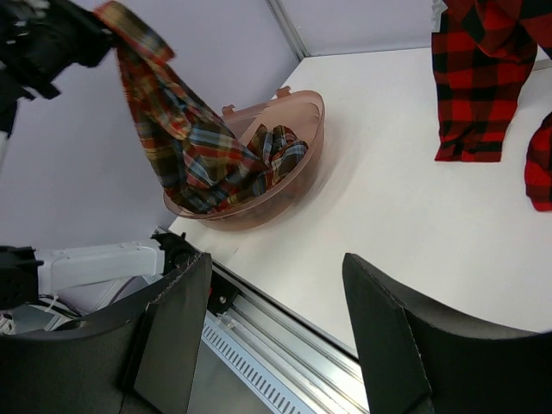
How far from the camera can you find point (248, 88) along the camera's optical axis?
3.428 feet

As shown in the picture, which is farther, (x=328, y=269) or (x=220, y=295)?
(x=220, y=295)

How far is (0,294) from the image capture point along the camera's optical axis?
1.475 feet

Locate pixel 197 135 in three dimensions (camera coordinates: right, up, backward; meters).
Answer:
(-0.140, 0.129, -0.580)

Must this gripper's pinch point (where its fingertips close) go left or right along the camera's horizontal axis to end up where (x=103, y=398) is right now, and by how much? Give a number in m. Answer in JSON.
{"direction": "left", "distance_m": 0.031}

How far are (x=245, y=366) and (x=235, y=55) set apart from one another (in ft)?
2.72

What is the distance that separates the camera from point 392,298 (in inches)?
3.57

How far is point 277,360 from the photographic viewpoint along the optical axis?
0.56 metres

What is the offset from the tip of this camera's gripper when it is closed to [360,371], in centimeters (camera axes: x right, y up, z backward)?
(11.8, -21.2, -33.3)

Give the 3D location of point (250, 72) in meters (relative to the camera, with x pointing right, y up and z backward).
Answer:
(-0.088, 0.423, -1.034)

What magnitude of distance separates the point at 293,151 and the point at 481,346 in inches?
26.05

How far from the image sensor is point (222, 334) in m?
0.64

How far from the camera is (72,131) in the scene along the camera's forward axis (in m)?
0.75

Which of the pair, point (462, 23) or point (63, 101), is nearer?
point (462, 23)

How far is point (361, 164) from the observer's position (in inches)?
28.19

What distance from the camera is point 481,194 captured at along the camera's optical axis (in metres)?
0.54

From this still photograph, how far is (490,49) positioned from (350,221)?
341 millimetres

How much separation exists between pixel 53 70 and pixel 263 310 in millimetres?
495

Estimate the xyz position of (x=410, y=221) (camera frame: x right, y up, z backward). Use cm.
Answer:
(22.5, -1.8, -58.0)

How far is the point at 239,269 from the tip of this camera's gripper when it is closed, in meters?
0.58

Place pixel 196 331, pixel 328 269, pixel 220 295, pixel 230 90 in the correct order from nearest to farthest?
1. pixel 196 331
2. pixel 328 269
3. pixel 220 295
4. pixel 230 90

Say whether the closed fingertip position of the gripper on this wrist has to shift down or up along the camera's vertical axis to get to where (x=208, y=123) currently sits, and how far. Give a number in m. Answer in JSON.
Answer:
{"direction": "up", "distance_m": 0.170}

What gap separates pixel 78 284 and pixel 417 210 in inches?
22.65

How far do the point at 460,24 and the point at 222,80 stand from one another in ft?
2.13

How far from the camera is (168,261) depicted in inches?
25.45

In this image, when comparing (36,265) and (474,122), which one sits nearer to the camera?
(36,265)

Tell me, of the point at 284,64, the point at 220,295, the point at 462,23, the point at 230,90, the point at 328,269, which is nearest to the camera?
the point at 462,23
